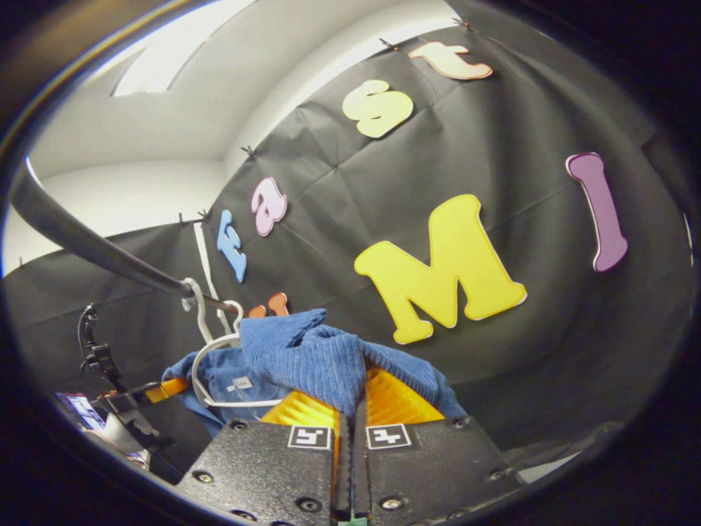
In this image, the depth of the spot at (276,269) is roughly 32 inches.
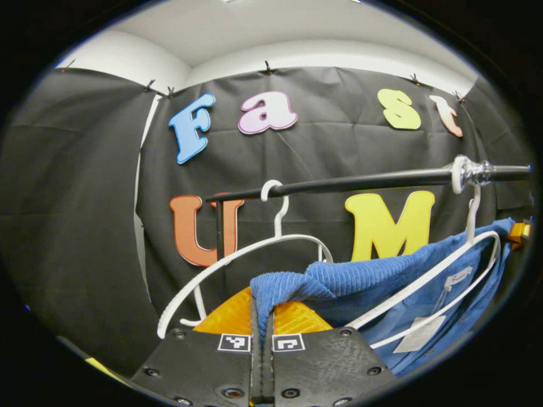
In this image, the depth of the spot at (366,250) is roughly 19 inches.
